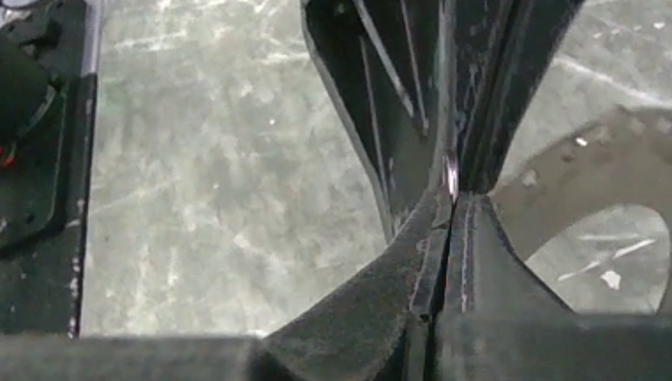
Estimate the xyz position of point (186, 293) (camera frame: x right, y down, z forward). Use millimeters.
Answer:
(-69, 49, 398)

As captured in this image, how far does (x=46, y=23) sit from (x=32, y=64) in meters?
0.055

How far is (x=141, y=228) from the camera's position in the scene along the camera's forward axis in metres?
0.436

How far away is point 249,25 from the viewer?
479mm

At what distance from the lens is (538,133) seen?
0.342 metres

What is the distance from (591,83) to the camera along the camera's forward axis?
34.0cm

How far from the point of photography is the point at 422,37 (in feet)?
0.590

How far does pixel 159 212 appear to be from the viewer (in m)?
0.435

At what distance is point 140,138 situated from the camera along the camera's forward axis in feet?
1.554

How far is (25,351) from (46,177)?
466mm

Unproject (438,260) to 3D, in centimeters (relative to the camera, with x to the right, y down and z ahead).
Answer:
(1.4, 1.0, 10.6)

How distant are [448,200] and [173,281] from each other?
0.289 metres

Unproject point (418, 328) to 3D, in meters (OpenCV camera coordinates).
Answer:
(0.009, 0.014, 0.081)

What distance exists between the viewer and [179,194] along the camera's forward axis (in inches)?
17.10

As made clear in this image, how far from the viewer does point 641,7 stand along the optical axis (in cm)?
34.5

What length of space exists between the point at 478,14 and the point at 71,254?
1.125 feet
